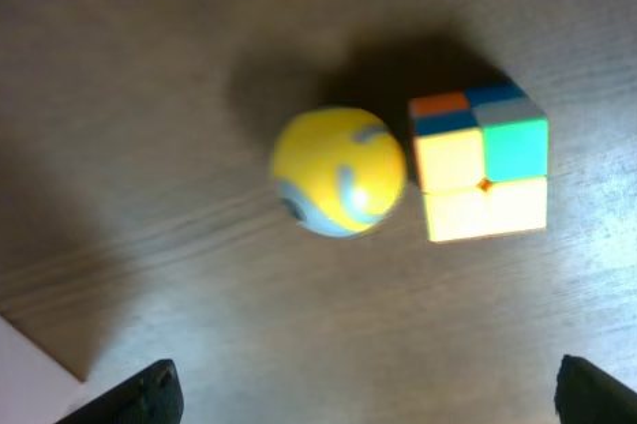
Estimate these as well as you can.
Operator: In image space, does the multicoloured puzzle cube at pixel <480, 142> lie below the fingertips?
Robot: No.
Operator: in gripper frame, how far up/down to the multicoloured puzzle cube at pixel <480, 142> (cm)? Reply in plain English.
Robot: In gripper coordinates, the vertical correction needed to align with the multicoloured puzzle cube at pixel <480, 142> is 3.0 cm up.
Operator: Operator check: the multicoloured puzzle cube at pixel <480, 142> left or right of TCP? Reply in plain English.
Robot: For alignment with the multicoloured puzzle cube at pixel <480, 142>, the direction of travel is right.
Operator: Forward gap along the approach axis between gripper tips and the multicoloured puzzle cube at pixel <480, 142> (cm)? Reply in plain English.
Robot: The forward offset of the multicoloured puzzle cube at pixel <480, 142> from the gripper's fingertips along the approach axis is 9.1 cm.
